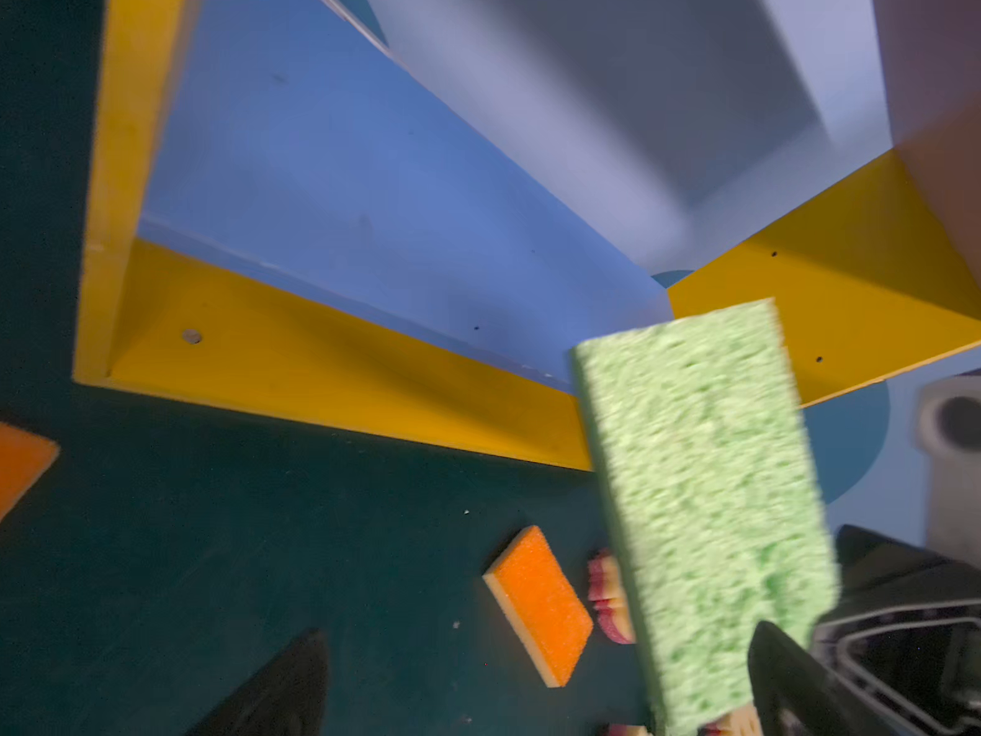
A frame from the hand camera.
The orange sponge located at (541, 605) doesn't move. Which way, right or left, does the green sponge located at (715, 509) need to travel in the image to reach it? Answer in JSON.
Answer: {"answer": "left"}
Is the green sponge located at (715, 509) a place that the orange sponge located at (541, 605) reaches by moving closer to the camera or farther from the camera? Answer in JSON.
Answer: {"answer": "closer"}
